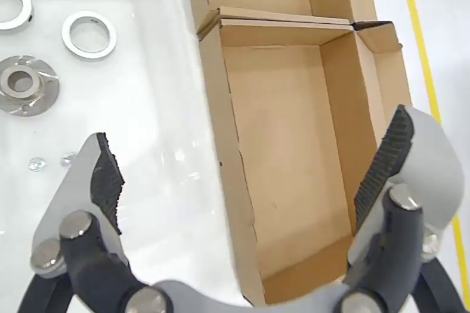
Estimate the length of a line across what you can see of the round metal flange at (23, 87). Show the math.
Physical span ≈ 5.6 cm
Edges: (23, 55), (23, 115)
Span in the image = 115 − 55 = 60 px
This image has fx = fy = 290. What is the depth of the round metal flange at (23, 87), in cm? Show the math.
Depth = focal length × physical span / span in the image = 290 × 5.6 / 60 = 27.1 cm
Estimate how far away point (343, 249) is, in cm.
40.6
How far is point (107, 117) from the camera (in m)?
0.299
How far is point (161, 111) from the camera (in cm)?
32.8
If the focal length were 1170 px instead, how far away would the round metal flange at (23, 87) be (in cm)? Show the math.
Depth = focal length × physical span / span in the image = 1170 × 5.6 / 60 = 109.2 cm
